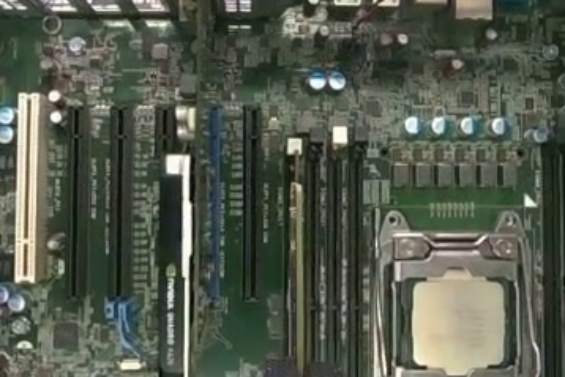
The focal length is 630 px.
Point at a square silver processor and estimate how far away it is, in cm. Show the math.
Location: (455, 338)
Edges: (372, 315), (530, 310)
Size in pixels = sqrt((530 - 372)^2 + (315 - 310)^2) = 158 px
Physical size: about 7.5 cm
Distance = focal length * physical size / size in pixels = 630 * 7.5 / 158 = 29.9 cm
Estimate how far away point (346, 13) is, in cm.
29.8
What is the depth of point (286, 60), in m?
0.30
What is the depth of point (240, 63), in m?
0.30
